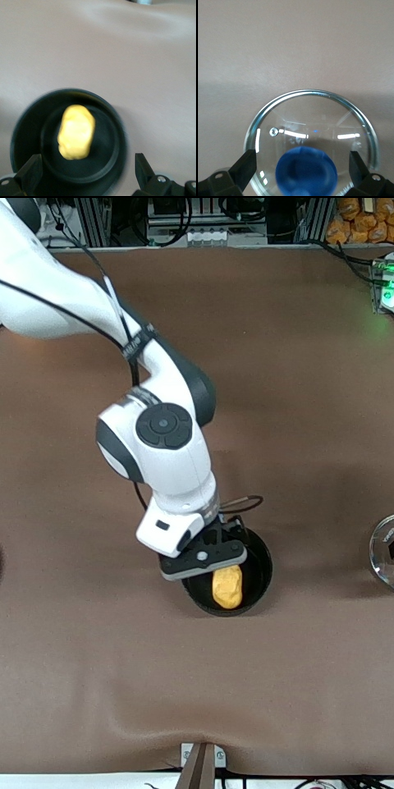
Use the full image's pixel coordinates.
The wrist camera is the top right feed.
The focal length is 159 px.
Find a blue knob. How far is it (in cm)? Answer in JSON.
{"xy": [306, 171], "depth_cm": 16.2}
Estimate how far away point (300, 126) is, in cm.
20.4
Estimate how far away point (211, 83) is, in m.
0.210
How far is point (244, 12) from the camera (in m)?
0.205
